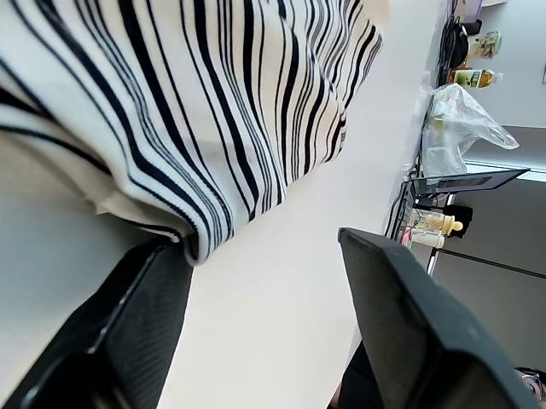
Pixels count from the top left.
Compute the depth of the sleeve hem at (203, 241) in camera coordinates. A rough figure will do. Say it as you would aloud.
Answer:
Three inches.
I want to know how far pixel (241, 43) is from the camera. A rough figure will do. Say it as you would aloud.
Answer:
Three inches.
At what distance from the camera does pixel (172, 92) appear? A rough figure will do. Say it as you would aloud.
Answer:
Three inches.
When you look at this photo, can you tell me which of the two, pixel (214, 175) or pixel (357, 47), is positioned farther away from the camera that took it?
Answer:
Pixel (357, 47).
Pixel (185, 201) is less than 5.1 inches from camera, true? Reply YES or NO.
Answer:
YES.
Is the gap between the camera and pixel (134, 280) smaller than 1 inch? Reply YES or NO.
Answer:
NO.
